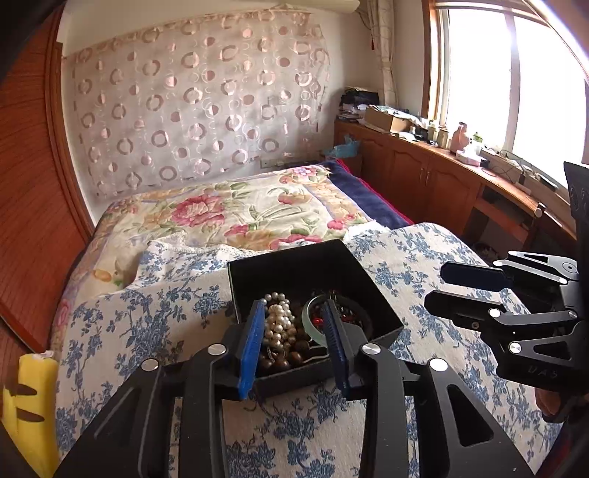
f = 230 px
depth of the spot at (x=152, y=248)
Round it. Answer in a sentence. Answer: The spot at (x=152, y=248) appears at a camera distance of 27 inches.
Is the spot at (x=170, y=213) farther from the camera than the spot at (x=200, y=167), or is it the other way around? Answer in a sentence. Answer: Measured from the camera, the farther of the spot at (x=170, y=213) and the spot at (x=200, y=167) is the spot at (x=200, y=167).
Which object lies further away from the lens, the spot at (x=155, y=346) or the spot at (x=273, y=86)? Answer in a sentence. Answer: When the spot at (x=155, y=346) and the spot at (x=273, y=86) are compared by camera distance, the farther is the spot at (x=273, y=86).
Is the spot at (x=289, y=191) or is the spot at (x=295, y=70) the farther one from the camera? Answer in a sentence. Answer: Comparing the spot at (x=289, y=191) with the spot at (x=295, y=70), the object at greater depth is the spot at (x=295, y=70).
